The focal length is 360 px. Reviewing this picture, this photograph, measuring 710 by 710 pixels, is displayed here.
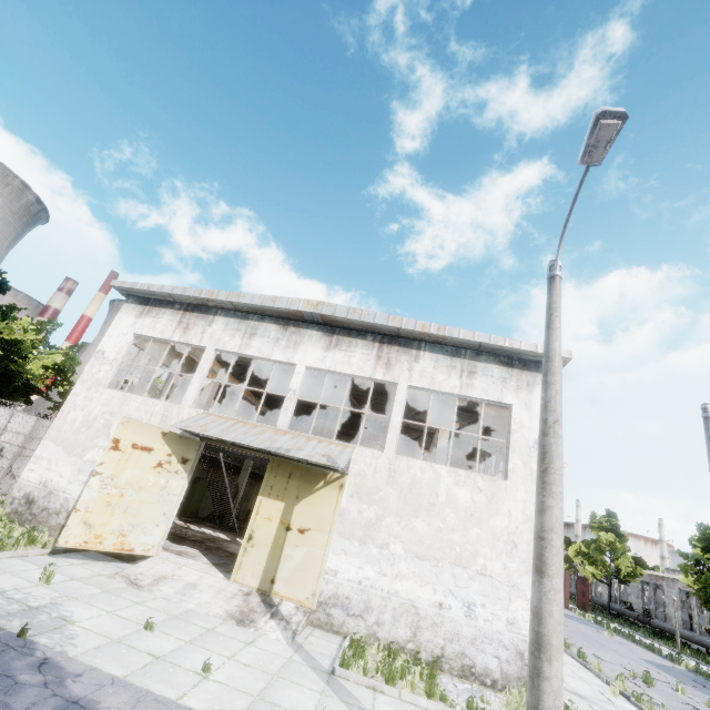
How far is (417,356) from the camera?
45.2 feet

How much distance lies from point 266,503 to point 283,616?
327 cm

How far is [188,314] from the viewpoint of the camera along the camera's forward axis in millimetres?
15906

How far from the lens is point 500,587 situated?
33.9ft

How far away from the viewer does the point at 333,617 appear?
1048cm

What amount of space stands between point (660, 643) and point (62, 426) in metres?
40.8

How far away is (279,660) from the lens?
779cm

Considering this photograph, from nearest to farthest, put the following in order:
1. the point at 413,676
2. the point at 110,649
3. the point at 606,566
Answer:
the point at 110,649, the point at 413,676, the point at 606,566

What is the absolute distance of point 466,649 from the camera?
9820mm

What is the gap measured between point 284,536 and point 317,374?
10.8m

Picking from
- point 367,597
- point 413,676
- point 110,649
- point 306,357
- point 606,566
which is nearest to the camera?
point 110,649

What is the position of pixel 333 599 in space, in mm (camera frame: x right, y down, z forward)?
(-650, 7354, 10672)

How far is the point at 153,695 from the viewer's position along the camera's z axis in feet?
18.2

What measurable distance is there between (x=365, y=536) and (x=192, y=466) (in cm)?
671

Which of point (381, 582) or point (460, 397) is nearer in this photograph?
point (381, 582)

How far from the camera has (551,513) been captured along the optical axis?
5.39m

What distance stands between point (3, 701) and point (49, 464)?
1143 centimetres

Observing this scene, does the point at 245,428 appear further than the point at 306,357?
No

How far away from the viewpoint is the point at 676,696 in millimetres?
13242

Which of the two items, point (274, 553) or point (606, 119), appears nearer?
point (606, 119)

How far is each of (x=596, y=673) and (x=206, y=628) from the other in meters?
14.7

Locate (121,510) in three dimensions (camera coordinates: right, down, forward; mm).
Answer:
(-7364, 4915, 11195)

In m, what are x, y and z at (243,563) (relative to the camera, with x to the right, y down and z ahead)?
(-3.57, 6.65, 11.35)
